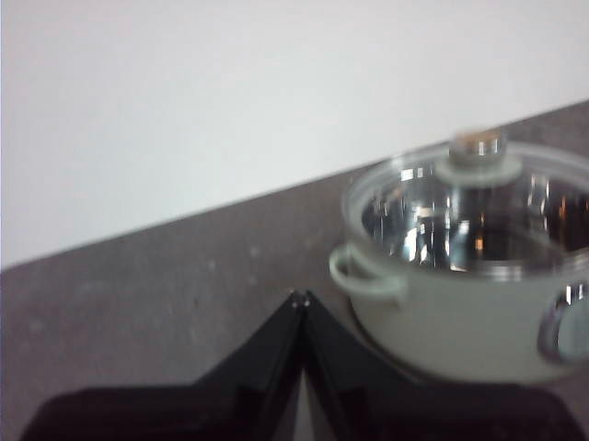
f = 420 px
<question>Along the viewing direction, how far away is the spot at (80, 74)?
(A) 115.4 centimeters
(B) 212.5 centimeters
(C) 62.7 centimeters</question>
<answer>(C)</answer>
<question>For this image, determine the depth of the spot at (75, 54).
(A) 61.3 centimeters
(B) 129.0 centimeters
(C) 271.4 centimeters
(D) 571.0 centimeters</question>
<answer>(A)</answer>
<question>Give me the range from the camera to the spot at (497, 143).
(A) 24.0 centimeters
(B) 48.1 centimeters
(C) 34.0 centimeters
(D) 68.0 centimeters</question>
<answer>(C)</answer>
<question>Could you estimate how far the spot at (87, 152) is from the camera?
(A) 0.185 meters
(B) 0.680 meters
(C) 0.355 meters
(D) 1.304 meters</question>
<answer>(B)</answer>
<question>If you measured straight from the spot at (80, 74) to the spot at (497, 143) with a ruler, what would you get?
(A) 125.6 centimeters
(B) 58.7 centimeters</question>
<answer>(B)</answer>
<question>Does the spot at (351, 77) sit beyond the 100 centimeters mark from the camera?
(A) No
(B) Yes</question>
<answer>(A)</answer>
